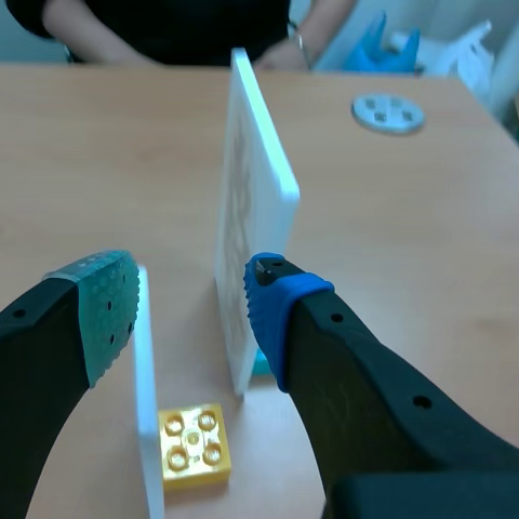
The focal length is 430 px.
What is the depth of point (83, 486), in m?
0.203
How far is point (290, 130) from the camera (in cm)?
43.9
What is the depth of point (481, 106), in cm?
50.3
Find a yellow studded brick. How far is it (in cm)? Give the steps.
Pixel: (196, 446)
Opposite edges: (187, 407), (198, 485)
Apparent size = √((198 − 187)² + (485 − 407)²) = 79 px
True size ≈ 3.6 cm
Distance = focal length × true size ÷ apparent size = 430 × 3.6 ÷ 79 = 19.6 cm
